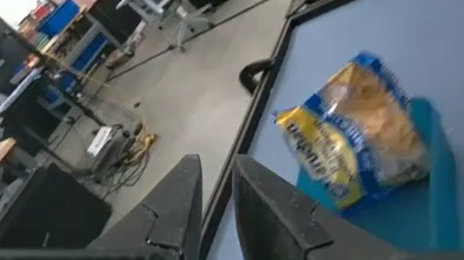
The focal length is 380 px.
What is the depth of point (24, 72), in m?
3.17
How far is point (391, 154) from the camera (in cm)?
35.0
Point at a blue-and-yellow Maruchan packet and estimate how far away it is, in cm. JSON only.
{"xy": [356, 143], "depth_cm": 35.8}
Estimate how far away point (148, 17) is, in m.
3.91
